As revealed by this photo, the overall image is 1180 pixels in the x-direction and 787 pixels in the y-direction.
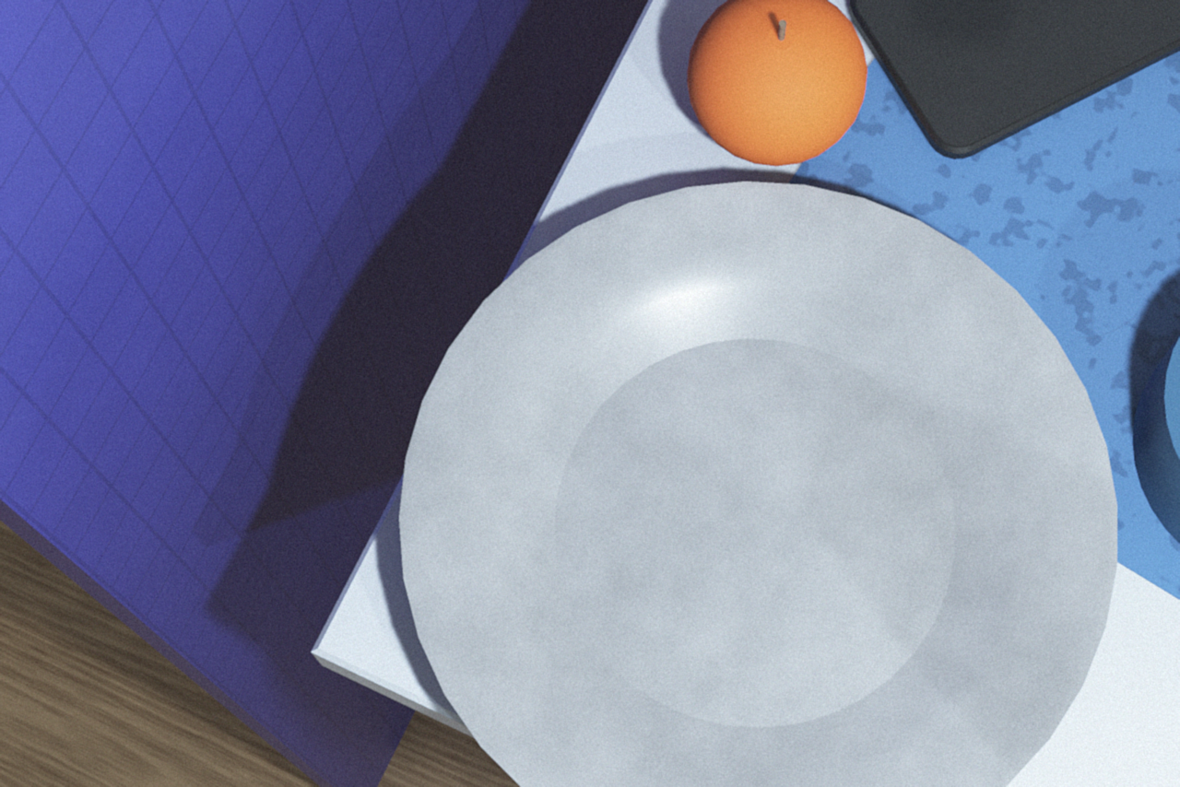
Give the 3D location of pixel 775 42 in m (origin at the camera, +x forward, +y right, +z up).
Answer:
(0.704, 0.062, 0.116)

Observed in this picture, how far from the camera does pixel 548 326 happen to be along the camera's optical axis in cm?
71.9

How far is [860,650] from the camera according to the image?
27.34 inches

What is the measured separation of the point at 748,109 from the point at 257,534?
0.29 metres

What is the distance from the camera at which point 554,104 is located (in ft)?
3.42

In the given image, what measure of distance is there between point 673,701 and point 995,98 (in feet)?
0.80

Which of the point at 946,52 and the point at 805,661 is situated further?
the point at 946,52

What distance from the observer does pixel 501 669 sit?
2.244 feet

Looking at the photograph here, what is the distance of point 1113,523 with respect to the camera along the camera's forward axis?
68.4cm

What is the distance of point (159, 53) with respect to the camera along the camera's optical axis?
585 millimetres

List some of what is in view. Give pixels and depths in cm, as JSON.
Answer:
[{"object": "plate", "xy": [758, 505], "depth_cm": 71.0}]

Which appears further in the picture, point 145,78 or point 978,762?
point 978,762

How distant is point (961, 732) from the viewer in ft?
2.21

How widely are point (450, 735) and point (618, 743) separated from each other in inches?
27.78

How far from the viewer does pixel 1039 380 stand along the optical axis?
27.69 inches

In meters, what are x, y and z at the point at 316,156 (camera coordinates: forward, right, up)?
(0.743, -0.096, 0.083)

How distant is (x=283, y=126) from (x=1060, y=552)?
0.29m
